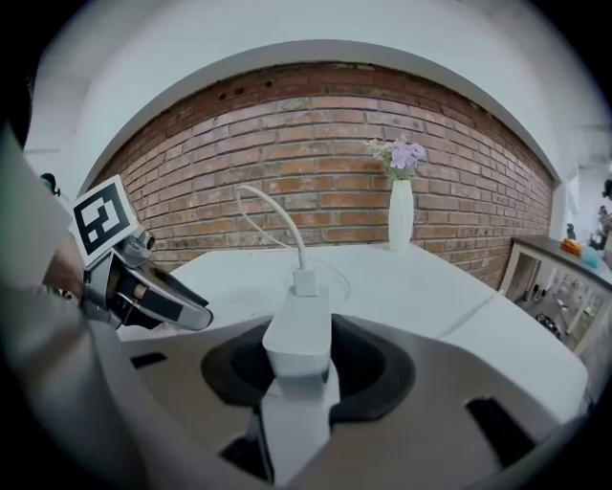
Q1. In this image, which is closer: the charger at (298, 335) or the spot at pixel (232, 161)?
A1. the charger at (298, 335)

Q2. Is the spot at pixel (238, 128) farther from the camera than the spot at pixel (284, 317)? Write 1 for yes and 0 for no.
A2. 1

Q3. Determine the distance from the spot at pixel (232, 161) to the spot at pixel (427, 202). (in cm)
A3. 75.4cm

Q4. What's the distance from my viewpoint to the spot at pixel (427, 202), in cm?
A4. 45.7cm

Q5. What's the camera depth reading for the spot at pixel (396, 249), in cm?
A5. 41.1cm

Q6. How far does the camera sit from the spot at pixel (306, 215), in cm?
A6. 49.5cm

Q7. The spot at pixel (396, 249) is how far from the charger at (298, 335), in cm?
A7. 44.0cm

